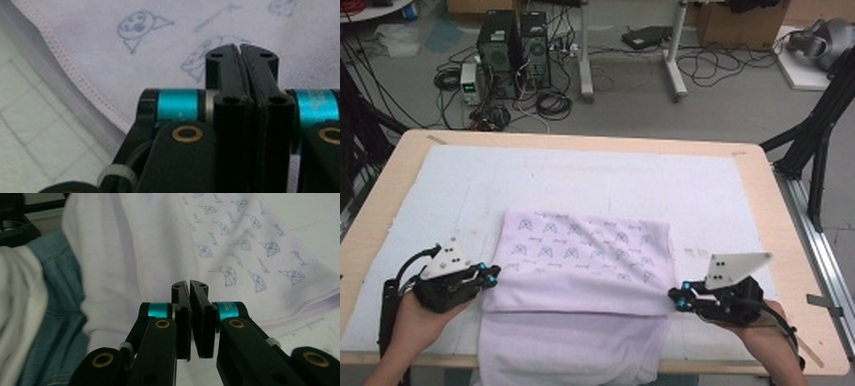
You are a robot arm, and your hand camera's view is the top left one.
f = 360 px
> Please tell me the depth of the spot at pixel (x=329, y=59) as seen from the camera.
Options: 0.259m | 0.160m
0.160m
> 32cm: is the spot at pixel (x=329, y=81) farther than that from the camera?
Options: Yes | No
No
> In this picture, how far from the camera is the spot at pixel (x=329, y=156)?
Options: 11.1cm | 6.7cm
6.7cm
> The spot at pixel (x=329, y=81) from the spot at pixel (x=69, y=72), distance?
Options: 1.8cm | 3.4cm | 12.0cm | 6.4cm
12.0cm
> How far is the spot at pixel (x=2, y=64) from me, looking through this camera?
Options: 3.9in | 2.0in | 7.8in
7.8in
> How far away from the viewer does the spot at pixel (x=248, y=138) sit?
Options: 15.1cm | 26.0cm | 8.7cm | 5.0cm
8.7cm
